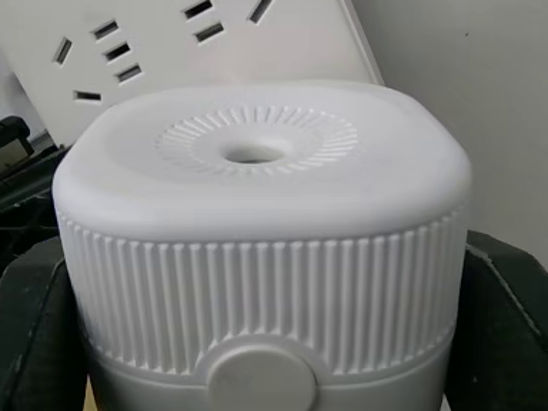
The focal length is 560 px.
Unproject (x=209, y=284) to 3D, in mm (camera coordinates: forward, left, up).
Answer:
(64, 8, -9)

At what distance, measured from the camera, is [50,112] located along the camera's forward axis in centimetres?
14.5

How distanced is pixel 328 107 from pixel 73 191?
1.91 inches

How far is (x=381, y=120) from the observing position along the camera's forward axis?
8.9 centimetres

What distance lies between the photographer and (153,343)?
0.224 feet

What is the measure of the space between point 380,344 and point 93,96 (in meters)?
0.106

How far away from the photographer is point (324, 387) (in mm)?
70

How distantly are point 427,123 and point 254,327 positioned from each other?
0.136ft

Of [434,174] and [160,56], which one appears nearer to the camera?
[434,174]

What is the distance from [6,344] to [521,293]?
0.063 m

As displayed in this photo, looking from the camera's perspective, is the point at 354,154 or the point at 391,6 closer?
the point at 354,154

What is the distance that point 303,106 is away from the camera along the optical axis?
9.8 cm

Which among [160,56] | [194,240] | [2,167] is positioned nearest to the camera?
[194,240]

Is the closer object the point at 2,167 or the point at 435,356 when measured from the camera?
the point at 435,356

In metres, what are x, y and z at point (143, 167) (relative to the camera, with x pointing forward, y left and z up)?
(0.072, 0.017, 0.005)

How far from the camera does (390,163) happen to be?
7.2 centimetres

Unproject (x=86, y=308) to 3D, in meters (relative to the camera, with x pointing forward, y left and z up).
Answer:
(0.072, 0.025, -0.014)

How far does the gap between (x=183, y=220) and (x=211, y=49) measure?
77mm

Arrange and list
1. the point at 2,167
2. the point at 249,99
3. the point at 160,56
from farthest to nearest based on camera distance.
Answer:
the point at 2,167
the point at 160,56
the point at 249,99

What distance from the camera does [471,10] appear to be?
0.183 meters

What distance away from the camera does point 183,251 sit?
0.206ft

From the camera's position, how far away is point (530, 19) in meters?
0.179

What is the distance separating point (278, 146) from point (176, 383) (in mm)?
37
